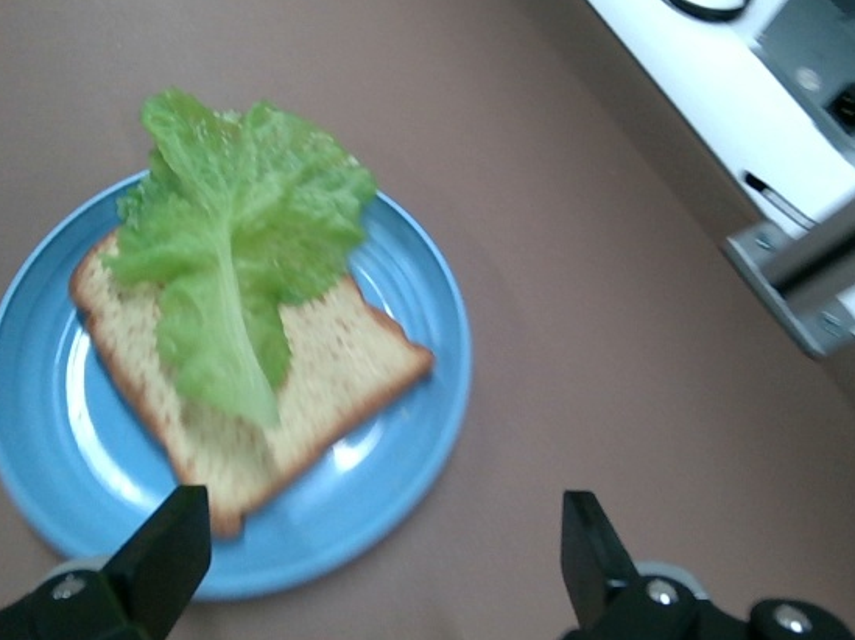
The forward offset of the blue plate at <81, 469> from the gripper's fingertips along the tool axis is 7.0 cm.
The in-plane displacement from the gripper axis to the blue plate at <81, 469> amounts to 12.5 cm left and 2.1 cm down.
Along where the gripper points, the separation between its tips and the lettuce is 9.6 cm.
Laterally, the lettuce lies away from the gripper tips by 6.7 cm left.
